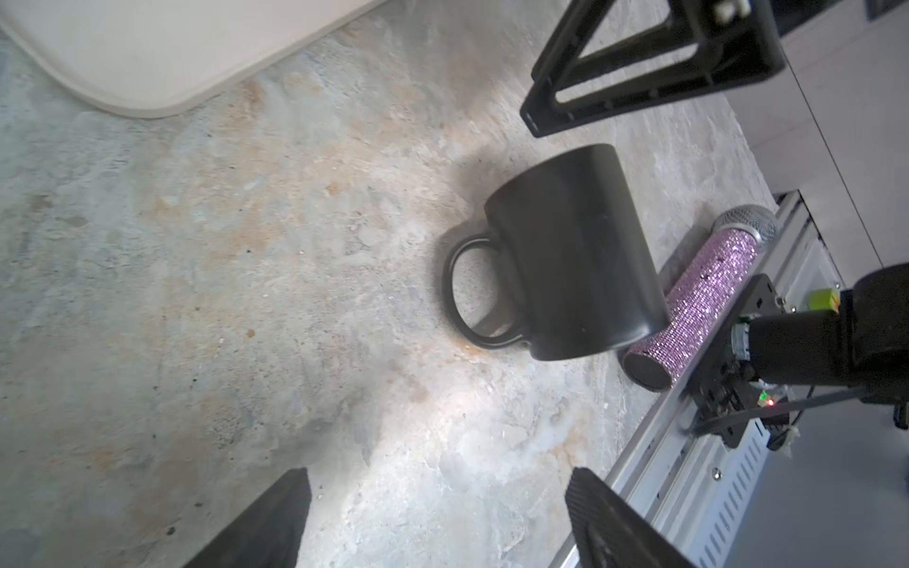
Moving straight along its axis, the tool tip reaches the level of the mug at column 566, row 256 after 10.3 cm.
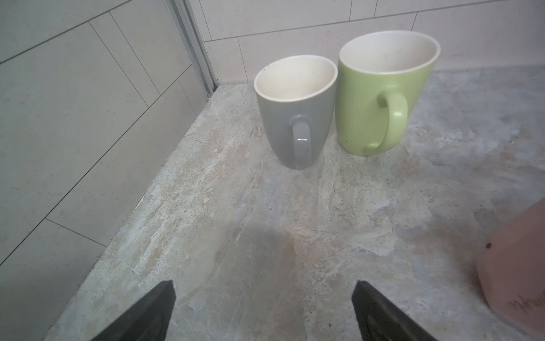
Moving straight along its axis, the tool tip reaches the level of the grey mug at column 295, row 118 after 11.5 cm.
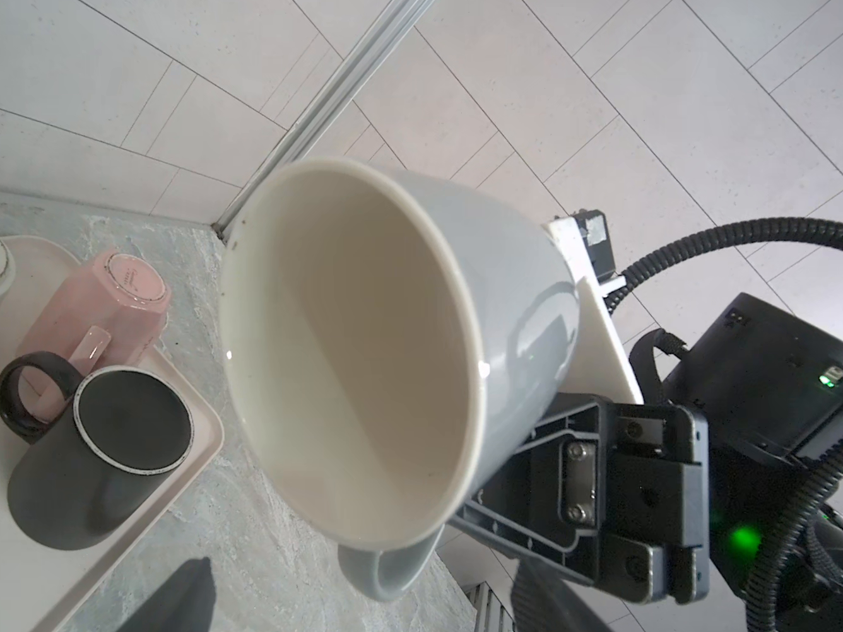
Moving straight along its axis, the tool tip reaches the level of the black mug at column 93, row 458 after 12.5 cm.
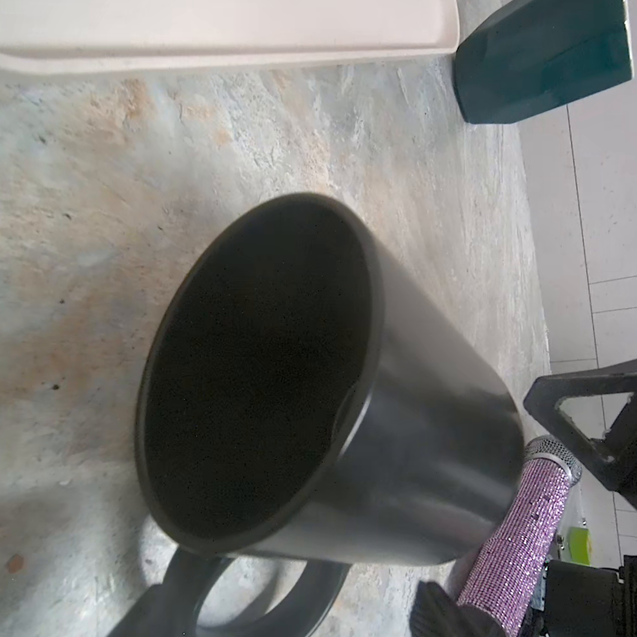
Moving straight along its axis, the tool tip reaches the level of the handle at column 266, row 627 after 2.7 cm.
